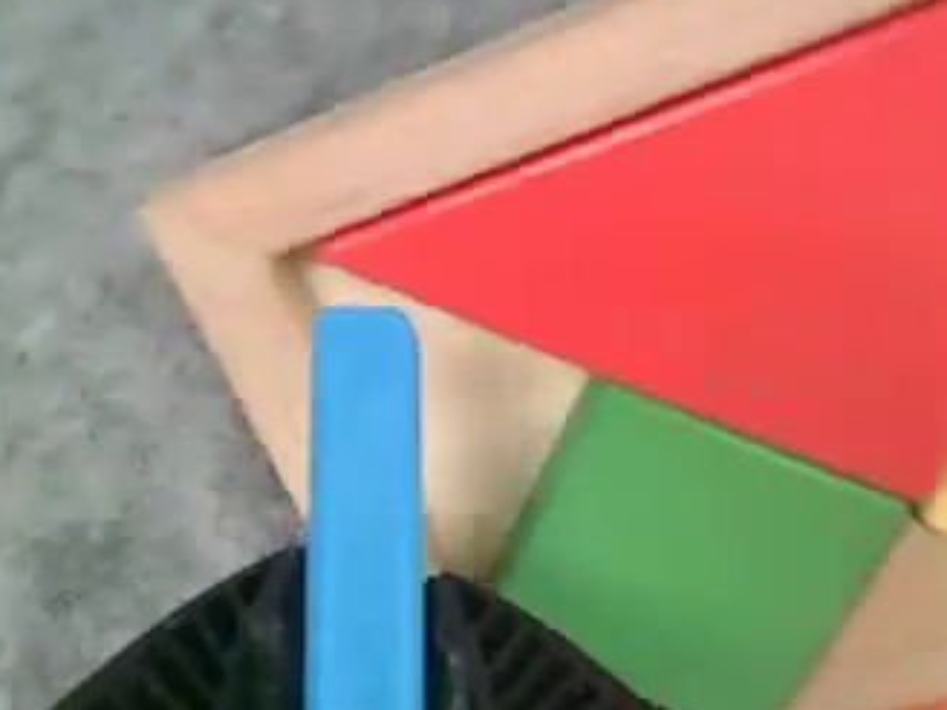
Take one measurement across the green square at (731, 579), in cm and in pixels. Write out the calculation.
Physical size ≈ 3.8 cm
Edge pixels: (541, 484), (838, 632)
Size in the image = sqrt((838 - 541)^2 + (632 - 484)^2) = 332 px
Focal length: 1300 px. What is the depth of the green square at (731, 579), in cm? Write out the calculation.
Depth = focal length * physical size / size in the image = 1300 * 3.8 / 332 = 14.9 cm
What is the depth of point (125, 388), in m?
0.150
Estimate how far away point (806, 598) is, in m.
0.146
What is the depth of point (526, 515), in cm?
14.8
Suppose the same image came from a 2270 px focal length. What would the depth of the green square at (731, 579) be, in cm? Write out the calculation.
Depth = focal length * physical size / size in the image = 2270 * 3.8 / 332 = 26.0 cm
